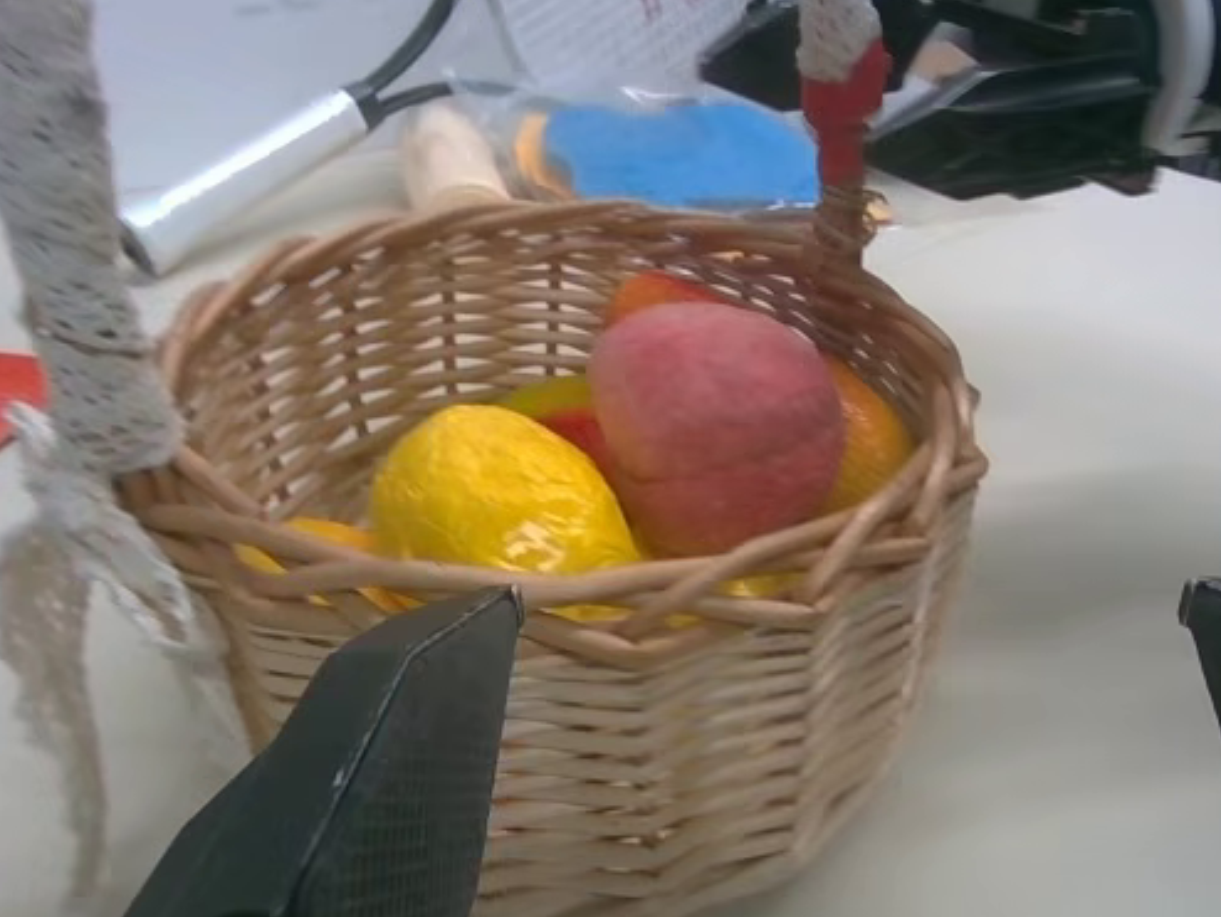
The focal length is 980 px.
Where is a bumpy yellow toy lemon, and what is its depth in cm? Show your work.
Pixel: (483, 490)
Edges: (379, 473), (617, 503)
Apparent size = √((617 − 379)² + (503 − 473)²) = 240 px
Actual size ≈ 5.5 cm
Depth = focal length × actual size / apparent size = 980 × 5.5 / 240 = 22.5 cm
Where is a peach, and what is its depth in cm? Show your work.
Pixel: (720, 406)
Edges: (609, 447), (837, 393)
Apparent size = √((837 − 609)² + (447 − 393)²) = 234 px
Actual size ≈ 5.9 cm
Depth = focal length × actual size / apparent size = 980 × 5.9 / 234 = 24.7 cm
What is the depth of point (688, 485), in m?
0.23
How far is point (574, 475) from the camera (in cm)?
22.3
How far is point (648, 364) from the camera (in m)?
0.24
